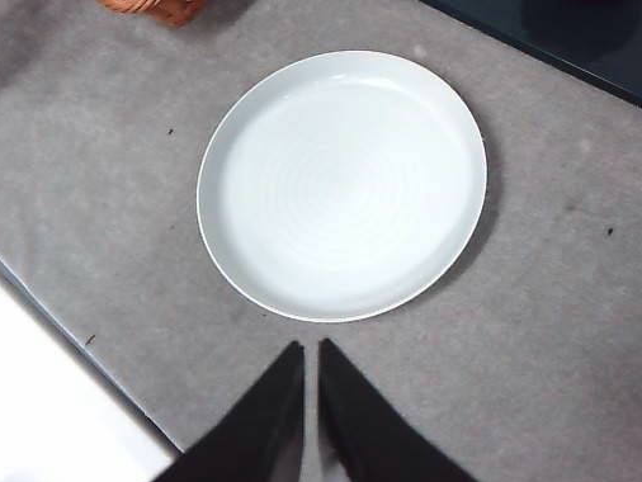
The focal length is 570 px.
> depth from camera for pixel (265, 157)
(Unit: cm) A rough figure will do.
39 cm
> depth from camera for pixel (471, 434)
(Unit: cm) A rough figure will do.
31 cm
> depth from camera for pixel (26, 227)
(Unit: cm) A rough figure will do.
42 cm
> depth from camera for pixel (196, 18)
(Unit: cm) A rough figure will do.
45 cm
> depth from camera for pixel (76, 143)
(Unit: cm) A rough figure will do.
44 cm
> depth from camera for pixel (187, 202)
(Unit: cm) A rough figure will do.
40 cm
